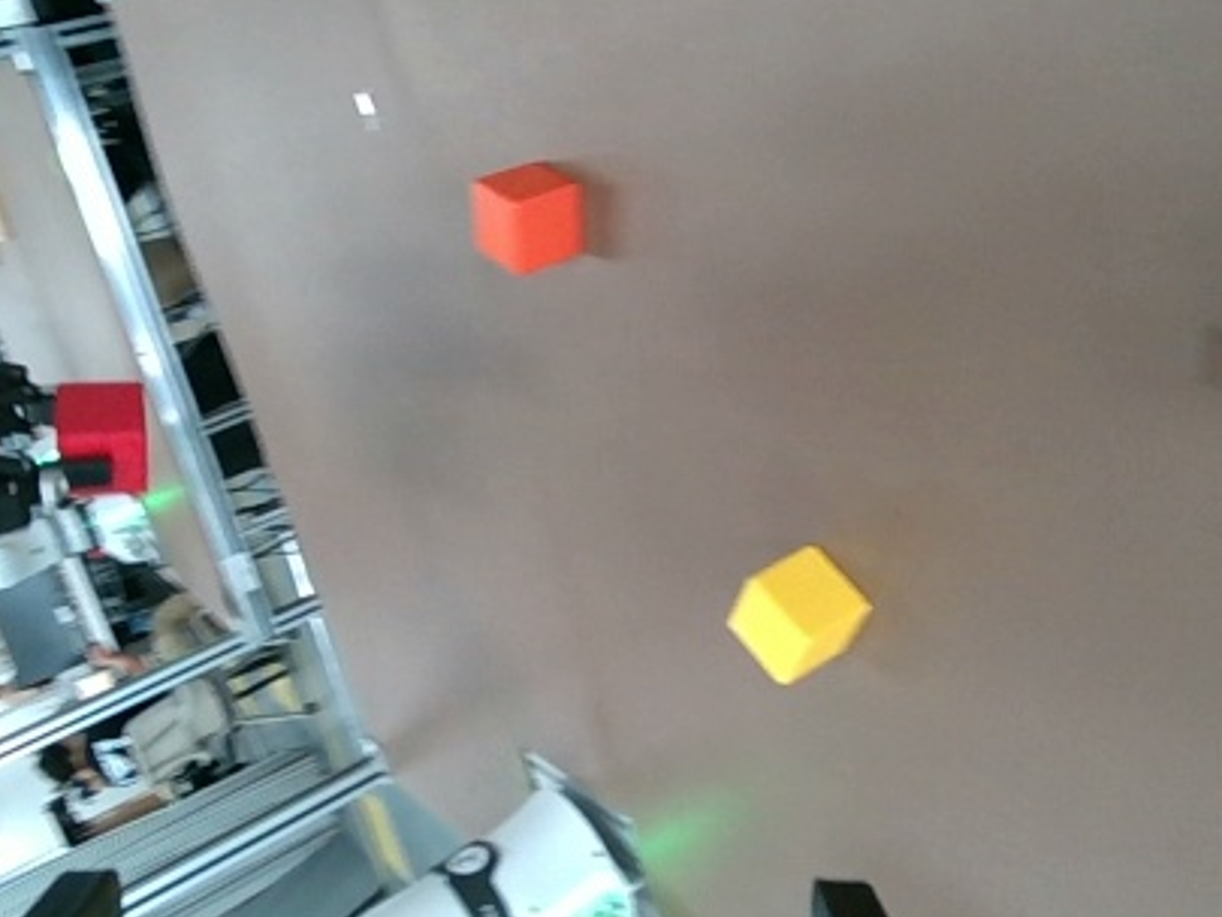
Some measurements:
Prompt: Going left to right through the image, is the orange cube at x=529, y=209 the first of the orange cube at x=529, y=209 and the yellow cube at x=798, y=616 you would count?
(a) yes
(b) no
Response: a

Prompt: Suppose a caption reads 'the yellow cube at x=798, y=616 appears on the right side of the orange cube at x=529, y=209'. Is the caption correct?
(a) yes
(b) no
Response: a

Prompt: If the robot must leave behind whichever item appears nearer the top of the photo, which of the orange cube at x=529, y=209 or the yellow cube at x=798, y=616 does it take?
(a) the orange cube
(b) the yellow cube
Response: b

